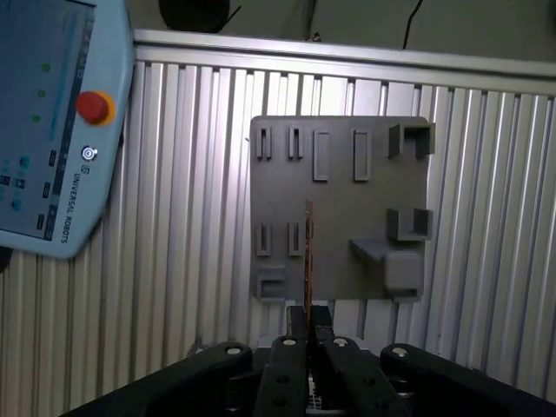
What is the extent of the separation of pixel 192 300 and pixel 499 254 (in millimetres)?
378

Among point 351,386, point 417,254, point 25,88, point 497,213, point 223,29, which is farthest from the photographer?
point 223,29

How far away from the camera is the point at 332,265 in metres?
0.408

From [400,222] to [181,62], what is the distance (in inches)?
12.12

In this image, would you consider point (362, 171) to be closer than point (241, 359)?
No

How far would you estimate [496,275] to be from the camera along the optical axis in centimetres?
41.7

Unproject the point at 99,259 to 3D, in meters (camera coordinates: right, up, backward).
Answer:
(-0.215, -0.057, -0.410)

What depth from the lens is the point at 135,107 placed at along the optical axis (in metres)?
0.398

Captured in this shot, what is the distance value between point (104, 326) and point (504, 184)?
1.697ft

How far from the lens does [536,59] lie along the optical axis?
120.3cm

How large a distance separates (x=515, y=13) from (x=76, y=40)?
1424mm

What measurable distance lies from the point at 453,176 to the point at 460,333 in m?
0.193

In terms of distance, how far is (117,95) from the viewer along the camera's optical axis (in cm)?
36.5

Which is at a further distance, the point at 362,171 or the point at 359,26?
the point at 359,26

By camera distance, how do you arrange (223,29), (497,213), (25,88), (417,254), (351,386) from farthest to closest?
(223,29) > (497,213) > (25,88) > (417,254) > (351,386)

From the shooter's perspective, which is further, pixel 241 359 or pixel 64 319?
pixel 64 319

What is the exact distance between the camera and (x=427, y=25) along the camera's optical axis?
1188 millimetres

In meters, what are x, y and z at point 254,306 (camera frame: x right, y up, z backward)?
(-0.029, -0.114, -0.417)

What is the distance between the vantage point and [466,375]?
10.0 cm

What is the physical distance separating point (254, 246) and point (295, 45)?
238 mm

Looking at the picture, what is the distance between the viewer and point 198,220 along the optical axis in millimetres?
408

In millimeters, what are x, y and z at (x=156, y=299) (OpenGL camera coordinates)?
(-147, -106, -414)

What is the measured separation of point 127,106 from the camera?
0.399m
